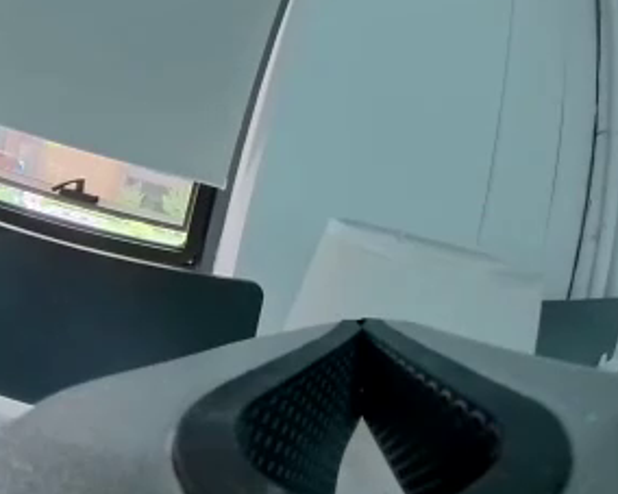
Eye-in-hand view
[request] How far off is the shade located at column 118, row 18 from point column 601, row 303? [meters]
[reply] About 1.342 metres
[request] How far off is point column 266, row 177 from point column 534, row 153? [meters]
[reply] About 0.710 metres
[request] How far off is point column 199, row 151 from point column 257, row 31? [meters]
[reply] About 0.280 metres
[request] How far off is point column 103, row 268 from point column 451, row 210? [meters]
[reply] About 0.615 metres
[request] Which object, point column 103, row 268 or the shade located at column 118, row 18, has more distance to the camera?
[reply] The shade located at column 118, row 18
[request] does point column 257, row 31 sit further than 1.1 metres away from the lens
Yes or no?
[reply] No
